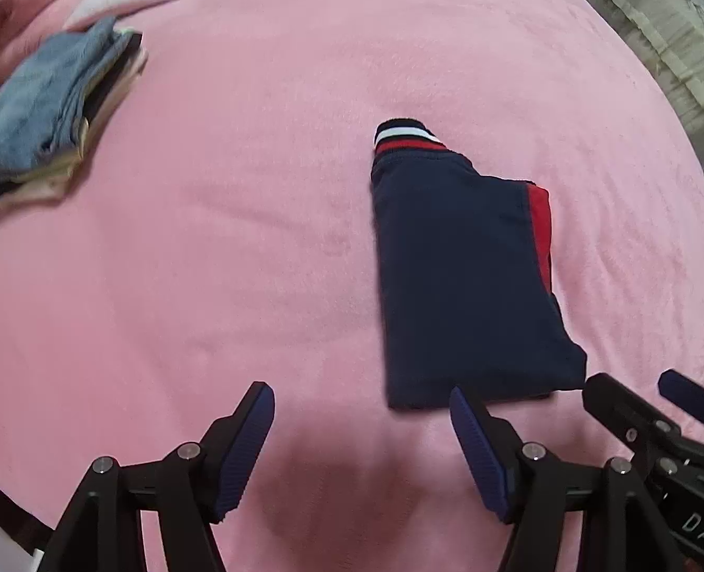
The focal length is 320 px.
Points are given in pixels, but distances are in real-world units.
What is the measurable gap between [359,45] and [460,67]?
13.6cm

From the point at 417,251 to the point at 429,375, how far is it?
92 mm

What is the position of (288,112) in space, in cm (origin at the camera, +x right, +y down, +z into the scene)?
(-6.9, -18.4, 30.2)

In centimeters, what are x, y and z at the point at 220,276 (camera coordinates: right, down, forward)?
(-10.9, -0.9, 25.0)

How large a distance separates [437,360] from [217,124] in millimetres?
323

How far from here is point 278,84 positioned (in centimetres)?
31.8

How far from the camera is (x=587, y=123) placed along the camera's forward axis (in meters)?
0.32

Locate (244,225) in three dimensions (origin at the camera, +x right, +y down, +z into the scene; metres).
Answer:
(-0.093, -0.053, 0.264)

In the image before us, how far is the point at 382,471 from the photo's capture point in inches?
8.14

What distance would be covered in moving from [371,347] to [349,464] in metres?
0.09

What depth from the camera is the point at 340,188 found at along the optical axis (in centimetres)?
27.4

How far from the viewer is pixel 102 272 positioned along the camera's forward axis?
25.4cm

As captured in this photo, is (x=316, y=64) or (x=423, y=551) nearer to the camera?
(x=423, y=551)

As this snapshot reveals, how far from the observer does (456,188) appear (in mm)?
252

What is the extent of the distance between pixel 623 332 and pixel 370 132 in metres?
0.33

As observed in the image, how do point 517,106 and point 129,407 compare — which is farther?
point 517,106

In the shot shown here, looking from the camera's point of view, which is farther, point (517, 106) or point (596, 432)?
point (517, 106)

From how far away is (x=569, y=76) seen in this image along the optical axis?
345 mm

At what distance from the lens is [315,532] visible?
0.19 metres

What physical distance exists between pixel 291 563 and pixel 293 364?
169mm

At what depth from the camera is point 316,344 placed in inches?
9.25
